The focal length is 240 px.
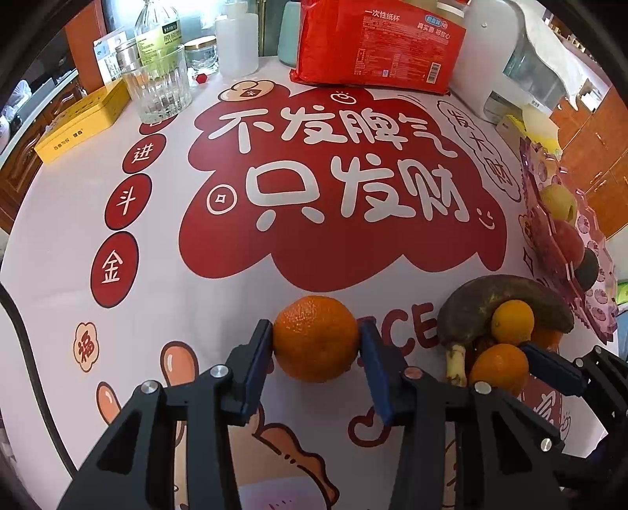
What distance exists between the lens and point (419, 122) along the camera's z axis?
10.04 inches

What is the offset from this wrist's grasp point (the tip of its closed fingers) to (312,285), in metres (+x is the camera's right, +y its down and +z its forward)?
(0.000, -0.022, 0.025)

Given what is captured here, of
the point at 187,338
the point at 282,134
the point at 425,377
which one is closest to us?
the point at 425,377

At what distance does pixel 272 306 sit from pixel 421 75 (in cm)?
39.6

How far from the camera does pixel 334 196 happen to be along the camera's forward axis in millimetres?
185

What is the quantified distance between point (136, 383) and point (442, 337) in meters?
0.20

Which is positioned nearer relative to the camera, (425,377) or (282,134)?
(425,377)

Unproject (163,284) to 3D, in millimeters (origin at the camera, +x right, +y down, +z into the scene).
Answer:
(-103, 12, 144)

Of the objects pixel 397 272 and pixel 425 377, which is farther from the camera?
pixel 397 272

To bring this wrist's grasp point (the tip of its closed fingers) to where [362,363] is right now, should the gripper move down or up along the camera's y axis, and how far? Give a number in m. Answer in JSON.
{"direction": "down", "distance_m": 0.025}

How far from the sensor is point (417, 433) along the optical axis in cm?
5.0

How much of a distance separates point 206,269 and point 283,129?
0.524ft

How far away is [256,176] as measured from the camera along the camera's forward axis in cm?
18.6

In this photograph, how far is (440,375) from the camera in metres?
0.14

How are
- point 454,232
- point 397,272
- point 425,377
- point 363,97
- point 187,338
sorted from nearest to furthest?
point 425,377 → point 187,338 → point 397,272 → point 454,232 → point 363,97

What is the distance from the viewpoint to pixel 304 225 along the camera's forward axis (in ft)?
0.56

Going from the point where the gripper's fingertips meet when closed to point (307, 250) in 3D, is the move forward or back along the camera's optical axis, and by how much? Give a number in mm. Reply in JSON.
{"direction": "forward", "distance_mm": 34}

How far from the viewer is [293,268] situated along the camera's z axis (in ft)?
0.52

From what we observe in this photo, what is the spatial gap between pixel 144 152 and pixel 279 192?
16.8cm

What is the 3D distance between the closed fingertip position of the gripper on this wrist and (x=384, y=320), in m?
0.05

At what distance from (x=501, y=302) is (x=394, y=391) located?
12.3 centimetres

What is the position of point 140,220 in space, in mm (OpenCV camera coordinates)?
(-143, -38, 161)

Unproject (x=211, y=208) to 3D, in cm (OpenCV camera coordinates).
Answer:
(-7.8, -4.4, 17.1)

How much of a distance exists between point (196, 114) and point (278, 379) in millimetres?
286

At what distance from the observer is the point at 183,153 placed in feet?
0.63

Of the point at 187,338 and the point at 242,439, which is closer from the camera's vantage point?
the point at 242,439

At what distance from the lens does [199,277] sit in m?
0.15
